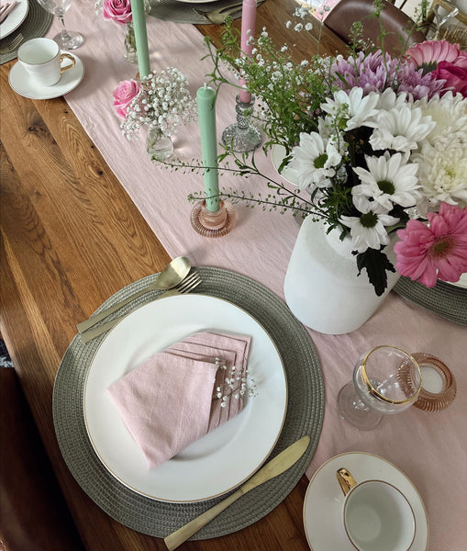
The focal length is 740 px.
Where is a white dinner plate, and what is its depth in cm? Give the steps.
Position in the image: (216, 446)
Endpoints: (162, 299), (206, 498)
Span in the image = sqrt((206 - 162)^2 + (498 - 299)^2) = 204 px
Physical span: about 27.3 cm
Distance from the camera = focal length * physical span / span in the image = 740 * 27.3 / 204 = 99.0 cm
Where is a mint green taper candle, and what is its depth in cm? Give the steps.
Position in the image: (208, 145)
Endpoints: (205, 84), (213, 211)
Span in the image = sqrt((213 - 205)^2 + (211 - 84)^2) = 127 px
Physical span: about 17.6 cm
Distance from the camera = focal length * physical span / span in the image = 740 * 17.6 / 127 = 102.6 cm
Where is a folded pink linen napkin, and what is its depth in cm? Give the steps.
Position in the image: (183, 392)
Endpoints: (131, 434), (250, 339)
Span in the image = sqrt((250 - 131)^2 + (434 - 339)^2) = 152 px
Physical span: about 20.5 cm
Distance from the camera = focal length * physical span / span in the image = 740 * 20.5 / 152 = 99.8 cm
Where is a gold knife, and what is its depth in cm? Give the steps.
Position in the image: (247, 487)
Endpoints: (168, 545), (309, 441)
Span in the image = sqrt((309 - 168)^2 + (545 - 441)^2) = 175 px
Physical span: about 23.1 cm
Distance from the camera = focal length * physical span / span in the image = 740 * 23.1 / 175 = 97.7 cm
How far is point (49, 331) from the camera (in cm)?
109.1
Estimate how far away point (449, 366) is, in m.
1.07
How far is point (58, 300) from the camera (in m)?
1.12
